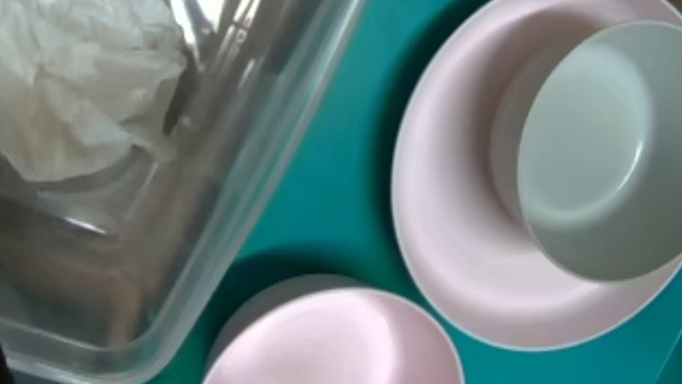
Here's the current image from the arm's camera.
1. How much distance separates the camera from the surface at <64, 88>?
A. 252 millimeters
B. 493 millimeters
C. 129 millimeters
A. 252 millimeters
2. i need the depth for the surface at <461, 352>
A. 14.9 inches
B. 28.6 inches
A. 14.9 inches
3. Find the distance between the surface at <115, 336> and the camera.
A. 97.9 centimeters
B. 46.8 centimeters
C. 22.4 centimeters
C. 22.4 centimeters
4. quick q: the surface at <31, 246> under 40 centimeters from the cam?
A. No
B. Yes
B. Yes
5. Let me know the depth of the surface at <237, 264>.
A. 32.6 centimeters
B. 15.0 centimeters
A. 32.6 centimeters
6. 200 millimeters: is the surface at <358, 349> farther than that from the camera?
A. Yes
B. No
A. Yes
